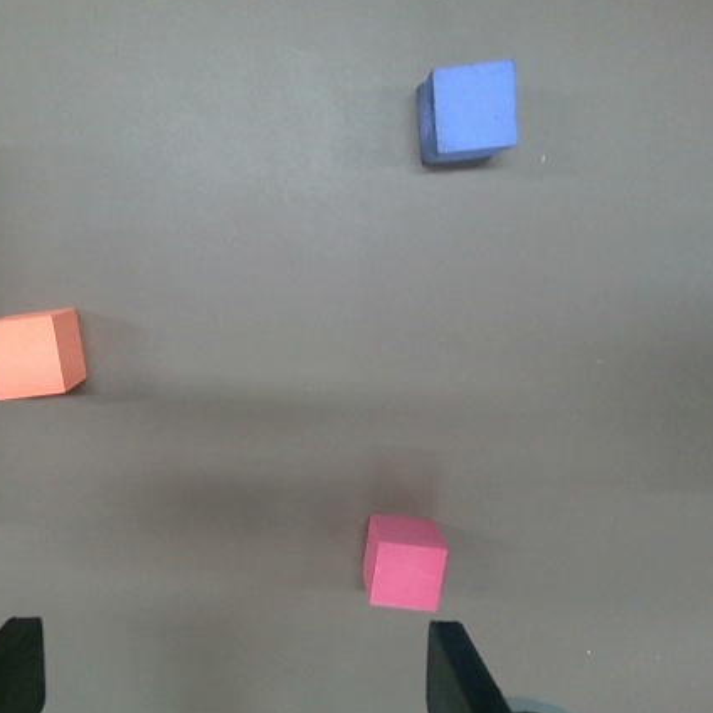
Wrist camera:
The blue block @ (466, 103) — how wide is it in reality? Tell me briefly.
7.0 cm or so.
